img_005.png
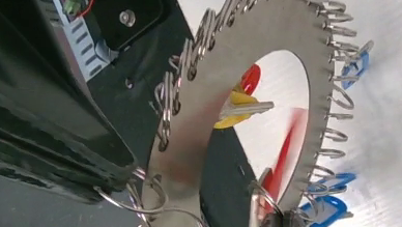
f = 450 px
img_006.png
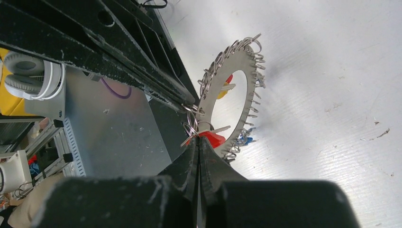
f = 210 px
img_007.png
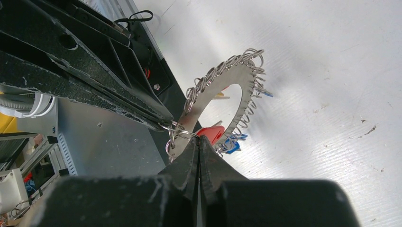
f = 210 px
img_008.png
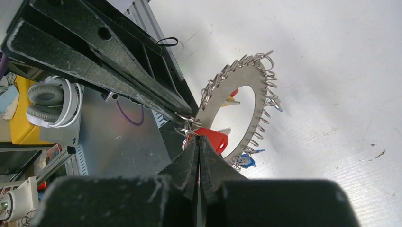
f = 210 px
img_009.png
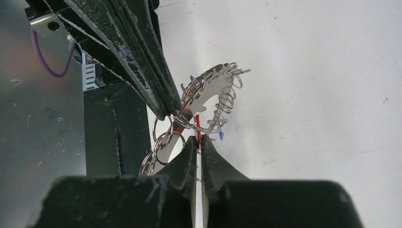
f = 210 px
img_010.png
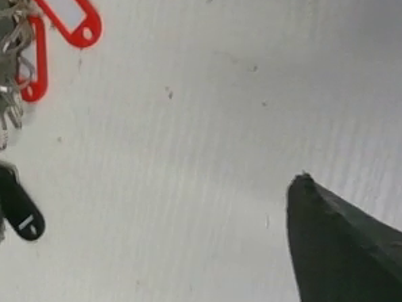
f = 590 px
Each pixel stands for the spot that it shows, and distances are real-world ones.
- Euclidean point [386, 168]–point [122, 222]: 133 millimeters
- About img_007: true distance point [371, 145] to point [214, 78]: 266 millimeters
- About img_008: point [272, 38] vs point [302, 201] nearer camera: Point [302, 201]
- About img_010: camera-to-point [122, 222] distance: 303 millimeters
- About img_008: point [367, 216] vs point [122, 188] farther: Point [367, 216]
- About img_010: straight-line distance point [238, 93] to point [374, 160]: 62 millimeters
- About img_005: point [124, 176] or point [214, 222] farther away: Point [214, 222]
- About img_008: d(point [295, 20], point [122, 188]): 443 millimeters
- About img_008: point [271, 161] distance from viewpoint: 377 millimeters
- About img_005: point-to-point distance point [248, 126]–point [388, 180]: 118 millimeters
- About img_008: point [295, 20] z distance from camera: 384 millimeters
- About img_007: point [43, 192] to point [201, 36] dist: 752 millimeters
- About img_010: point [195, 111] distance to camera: 269 millimeters
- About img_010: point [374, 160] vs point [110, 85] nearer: Point [374, 160]
